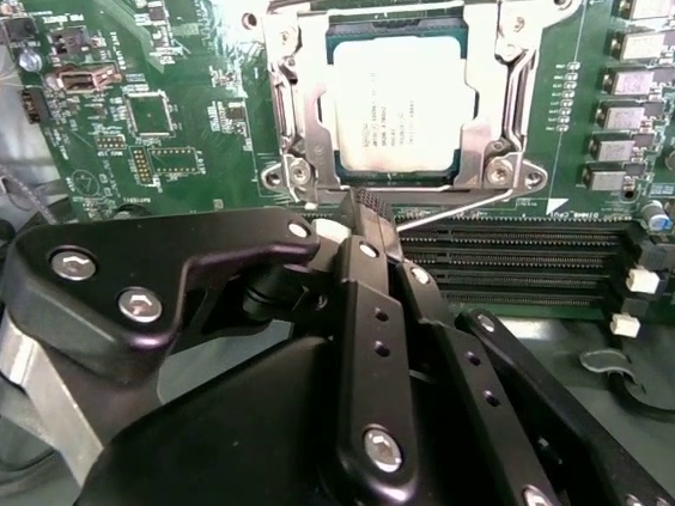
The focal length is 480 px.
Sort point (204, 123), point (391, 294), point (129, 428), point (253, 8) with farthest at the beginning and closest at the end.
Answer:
point (204, 123)
point (253, 8)
point (391, 294)
point (129, 428)

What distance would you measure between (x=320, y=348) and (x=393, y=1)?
0.107 metres

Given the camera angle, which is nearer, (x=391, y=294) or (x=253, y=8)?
(x=391, y=294)

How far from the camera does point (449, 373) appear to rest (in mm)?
91

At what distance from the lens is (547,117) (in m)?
0.155

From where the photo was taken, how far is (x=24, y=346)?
0.069m

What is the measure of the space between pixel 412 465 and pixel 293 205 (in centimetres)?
13.5

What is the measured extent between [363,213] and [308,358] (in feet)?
0.223

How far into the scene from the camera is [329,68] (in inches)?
5.90

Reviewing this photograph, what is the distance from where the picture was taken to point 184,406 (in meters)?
0.066

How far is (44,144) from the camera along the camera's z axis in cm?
20.7

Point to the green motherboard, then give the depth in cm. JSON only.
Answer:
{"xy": [153, 110], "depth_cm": 17.5}

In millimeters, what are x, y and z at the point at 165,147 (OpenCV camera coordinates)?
(-67, -41, 183)

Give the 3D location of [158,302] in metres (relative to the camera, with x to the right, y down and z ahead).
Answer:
(-0.029, 0.008, 0.074)

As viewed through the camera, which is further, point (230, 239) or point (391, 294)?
point (391, 294)

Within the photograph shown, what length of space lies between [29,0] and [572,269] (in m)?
0.218

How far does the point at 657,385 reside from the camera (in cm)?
17.4

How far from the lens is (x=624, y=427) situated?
0.163m
